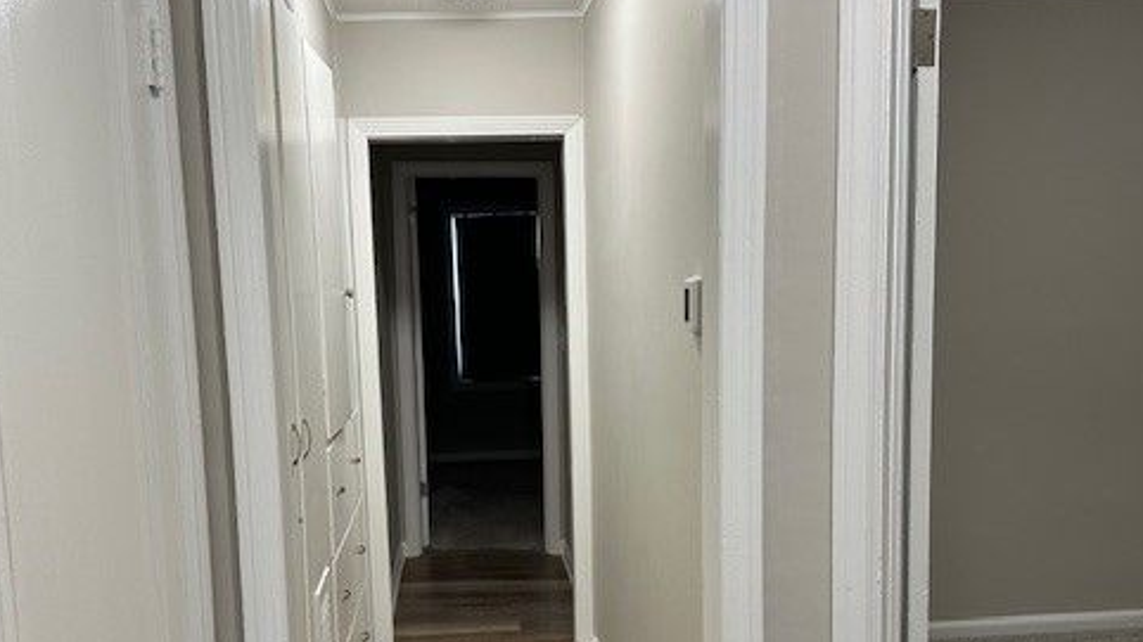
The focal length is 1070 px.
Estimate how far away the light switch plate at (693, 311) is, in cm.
216.0
